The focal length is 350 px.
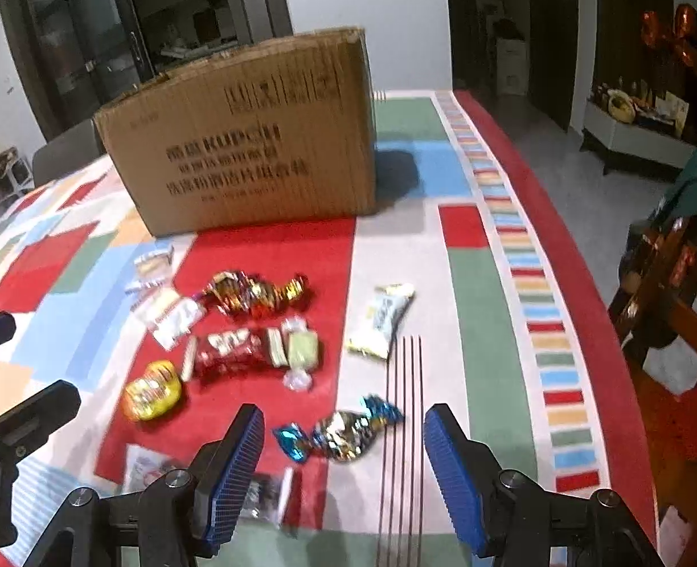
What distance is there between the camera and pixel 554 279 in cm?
22.4

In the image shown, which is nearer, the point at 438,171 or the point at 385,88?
the point at 438,171

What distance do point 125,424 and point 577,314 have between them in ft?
1.024

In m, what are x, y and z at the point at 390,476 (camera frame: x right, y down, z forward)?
(0.021, 0.093, 0.152)

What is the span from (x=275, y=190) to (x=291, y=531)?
0.248m

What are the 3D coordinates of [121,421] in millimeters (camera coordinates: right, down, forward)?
(-154, 90, 188)

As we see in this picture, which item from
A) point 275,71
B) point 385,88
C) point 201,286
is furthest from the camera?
point 385,88

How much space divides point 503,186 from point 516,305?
0.508 ft

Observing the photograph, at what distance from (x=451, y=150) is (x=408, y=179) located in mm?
89

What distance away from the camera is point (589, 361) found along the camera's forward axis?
174 millimetres

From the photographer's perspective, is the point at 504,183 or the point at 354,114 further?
the point at 504,183

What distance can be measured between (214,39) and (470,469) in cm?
427.9

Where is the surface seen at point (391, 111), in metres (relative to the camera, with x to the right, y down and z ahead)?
(0.068, -0.272, 0.506)

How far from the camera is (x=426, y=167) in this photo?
35.6cm

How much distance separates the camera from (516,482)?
0.069m

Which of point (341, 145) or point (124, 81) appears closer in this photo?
point (341, 145)

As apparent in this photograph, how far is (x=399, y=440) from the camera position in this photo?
165 millimetres

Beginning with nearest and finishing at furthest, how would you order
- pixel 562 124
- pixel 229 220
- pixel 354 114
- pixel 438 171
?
pixel 354 114 → pixel 229 220 → pixel 438 171 → pixel 562 124

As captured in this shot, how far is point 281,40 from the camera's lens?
1.000ft

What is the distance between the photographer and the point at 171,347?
228 mm

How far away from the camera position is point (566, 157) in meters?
1.867

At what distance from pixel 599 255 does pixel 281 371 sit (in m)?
1.536

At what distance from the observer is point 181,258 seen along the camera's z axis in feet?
0.991
